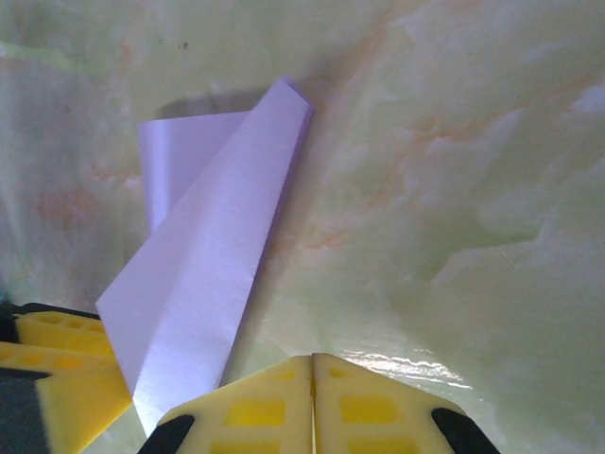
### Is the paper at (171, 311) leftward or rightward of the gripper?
Left, no doubt.

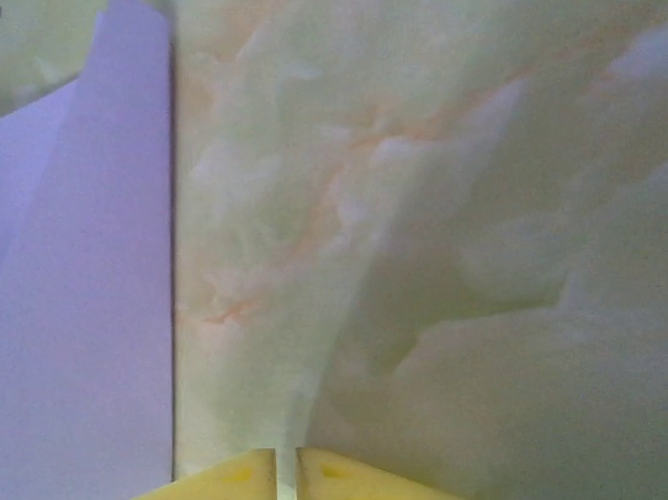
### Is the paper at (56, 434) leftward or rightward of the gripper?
Left, no doubt.

